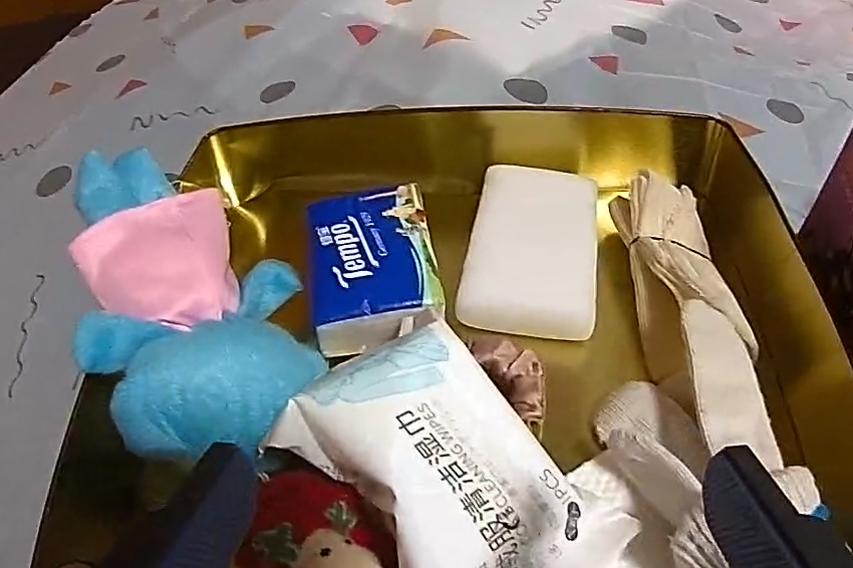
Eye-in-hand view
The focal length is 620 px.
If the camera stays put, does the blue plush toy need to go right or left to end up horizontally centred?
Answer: Right.
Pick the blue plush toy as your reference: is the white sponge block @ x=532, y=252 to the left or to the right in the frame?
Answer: Right.
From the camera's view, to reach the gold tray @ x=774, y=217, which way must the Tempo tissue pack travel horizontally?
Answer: Right.
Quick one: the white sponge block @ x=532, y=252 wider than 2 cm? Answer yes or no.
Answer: Yes.
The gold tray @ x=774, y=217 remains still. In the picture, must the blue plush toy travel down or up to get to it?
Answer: Up.
